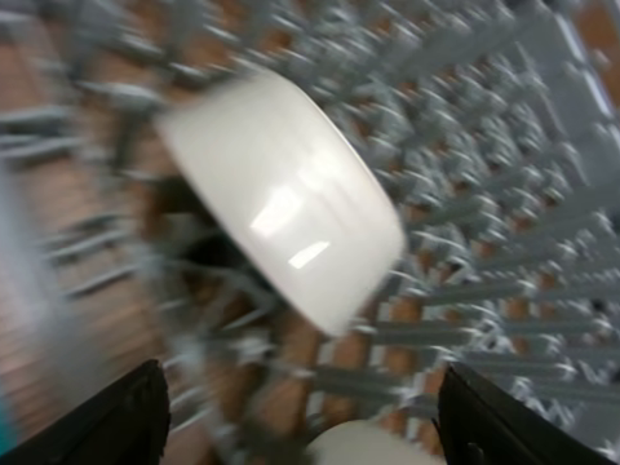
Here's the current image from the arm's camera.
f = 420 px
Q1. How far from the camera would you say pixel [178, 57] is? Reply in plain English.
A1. It's about 25.9 centimeters away.

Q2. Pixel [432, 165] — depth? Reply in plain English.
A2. Approximately 32.9 centimeters.

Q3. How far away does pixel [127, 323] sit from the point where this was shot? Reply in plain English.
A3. The camera is 22.0 centimeters from pixel [127, 323].

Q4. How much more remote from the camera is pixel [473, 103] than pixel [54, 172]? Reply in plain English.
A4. Depth difference is 14.9 centimeters.

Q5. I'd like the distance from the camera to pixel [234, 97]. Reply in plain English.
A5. The depth is 16.1 centimeters.

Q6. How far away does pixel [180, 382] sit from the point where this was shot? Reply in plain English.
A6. That's 21.9 centimeters.

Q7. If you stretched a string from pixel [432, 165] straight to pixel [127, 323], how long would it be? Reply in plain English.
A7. Around 24.3 centimeters.

